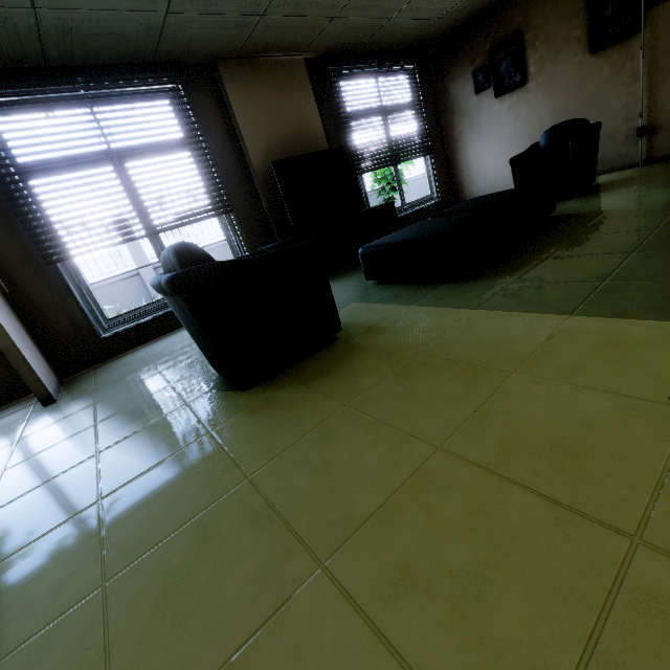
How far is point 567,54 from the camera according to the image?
483 centimetres

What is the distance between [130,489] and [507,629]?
1438 mm

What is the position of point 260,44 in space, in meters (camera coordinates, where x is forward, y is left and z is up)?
(4.05, 0.90, 3.51)

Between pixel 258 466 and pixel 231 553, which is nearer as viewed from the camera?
pixel 231 553

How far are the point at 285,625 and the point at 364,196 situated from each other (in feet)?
19.0

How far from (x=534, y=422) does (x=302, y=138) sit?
4.95m

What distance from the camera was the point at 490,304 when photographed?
80.0 inches

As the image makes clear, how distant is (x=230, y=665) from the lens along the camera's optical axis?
0.72 m

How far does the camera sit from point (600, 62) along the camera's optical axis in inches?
182

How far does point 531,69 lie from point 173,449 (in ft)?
23.1

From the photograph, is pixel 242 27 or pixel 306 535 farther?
pixel 242 27

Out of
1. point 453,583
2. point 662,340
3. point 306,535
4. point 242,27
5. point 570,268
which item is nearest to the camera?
point 453,583

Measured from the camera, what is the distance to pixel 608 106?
4.75 m

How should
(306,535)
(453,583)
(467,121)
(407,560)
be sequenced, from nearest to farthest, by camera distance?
(453,583) → (407,560) → (306,535) → (467,121)

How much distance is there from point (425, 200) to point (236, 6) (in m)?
4.37

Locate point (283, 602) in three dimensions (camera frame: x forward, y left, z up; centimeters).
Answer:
(81, 13, -65)

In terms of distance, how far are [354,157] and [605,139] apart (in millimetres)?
3696

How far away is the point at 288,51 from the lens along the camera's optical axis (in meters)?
4.45

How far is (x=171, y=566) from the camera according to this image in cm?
100

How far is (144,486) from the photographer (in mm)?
1414

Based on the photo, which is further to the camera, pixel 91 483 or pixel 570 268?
pixel 570 268

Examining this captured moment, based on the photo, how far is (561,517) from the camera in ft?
2.60

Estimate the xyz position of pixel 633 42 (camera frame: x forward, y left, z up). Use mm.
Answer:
(4316, -3851, 3770)
